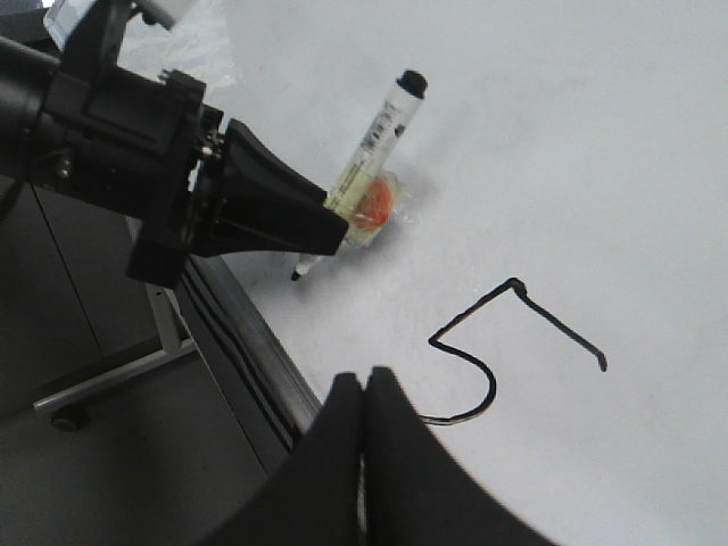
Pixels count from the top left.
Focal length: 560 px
For this image, determine the depth of pixel [677, 198]. Answer in centimetres.
25.3 cm
For this image, determine the depth of pixel [133, 269]. Answer in centimetres.
21.0 cm
For this image, determine the depth of pixel [552, 435]. Answer in centimetres.
25.9 cm
